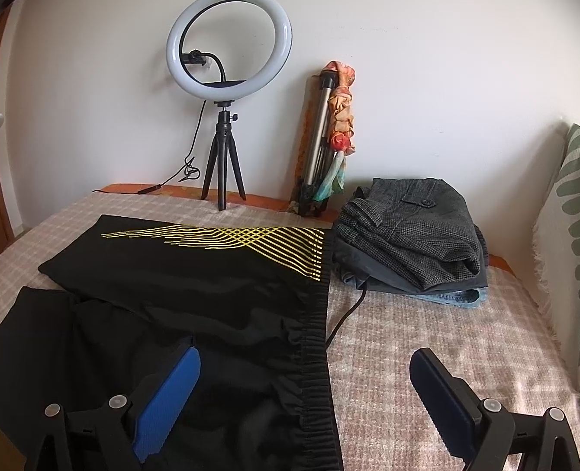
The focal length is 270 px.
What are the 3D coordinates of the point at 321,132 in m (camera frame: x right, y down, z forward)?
(0.057, -0.196, 0.475)

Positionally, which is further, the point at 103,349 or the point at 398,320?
the point at 398,320

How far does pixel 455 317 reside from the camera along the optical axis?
322mm

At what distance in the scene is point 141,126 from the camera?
2.077 ft

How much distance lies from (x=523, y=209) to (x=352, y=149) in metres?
0.46

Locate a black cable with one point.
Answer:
(347,315)

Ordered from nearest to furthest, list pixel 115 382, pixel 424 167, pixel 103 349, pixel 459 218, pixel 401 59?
pixel 115 382 < pixel 103 349 < pixel 459 218 < pixel 401 59 < pixel 424 167

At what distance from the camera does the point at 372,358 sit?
0.847ft

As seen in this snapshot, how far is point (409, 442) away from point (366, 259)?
0.775ft

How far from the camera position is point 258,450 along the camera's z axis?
0.514 feet

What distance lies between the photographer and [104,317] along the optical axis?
0.24 meters

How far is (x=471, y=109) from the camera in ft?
1.39

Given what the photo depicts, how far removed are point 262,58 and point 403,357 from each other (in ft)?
1.99

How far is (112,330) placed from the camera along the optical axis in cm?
23.0

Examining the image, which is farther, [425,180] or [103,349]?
[425,180]

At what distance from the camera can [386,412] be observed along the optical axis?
0.20 m

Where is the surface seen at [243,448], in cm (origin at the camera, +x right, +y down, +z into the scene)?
(-3.9, 16.3, 15.6)

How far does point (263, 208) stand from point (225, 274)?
0.24 meters
